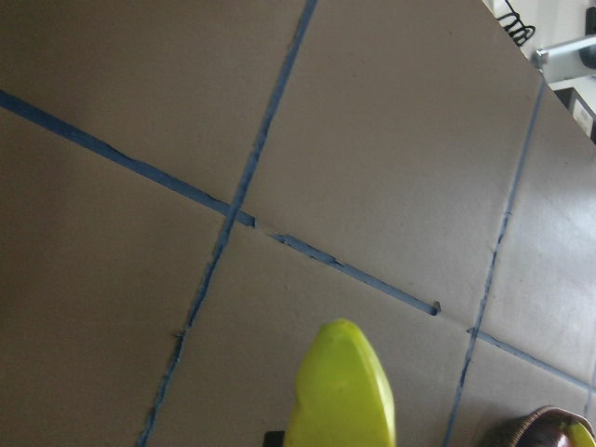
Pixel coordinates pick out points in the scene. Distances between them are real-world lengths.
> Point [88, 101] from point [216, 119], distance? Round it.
Going straight from point [88, 101] to point [216, 119] covers 4 inches.
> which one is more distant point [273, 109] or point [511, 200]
Of point [273, 109] and point [511, 200], the more remote from the camera is point [511, 200].
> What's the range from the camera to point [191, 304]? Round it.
Along the camera's viewing axis, point [191, 304] is 14 inches out.
